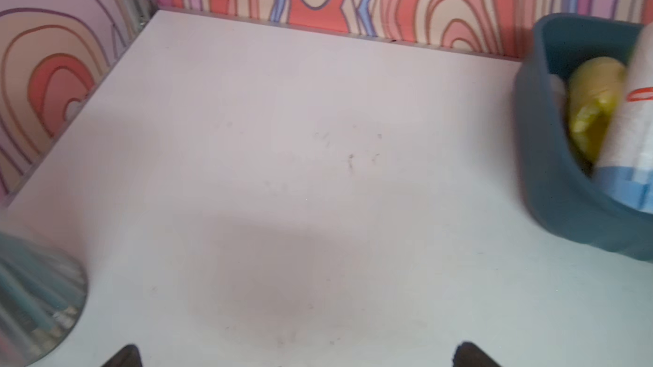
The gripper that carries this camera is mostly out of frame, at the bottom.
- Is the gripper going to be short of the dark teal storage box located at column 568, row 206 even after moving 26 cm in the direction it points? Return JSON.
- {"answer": false}
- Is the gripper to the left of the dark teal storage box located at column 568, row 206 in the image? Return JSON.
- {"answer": true}
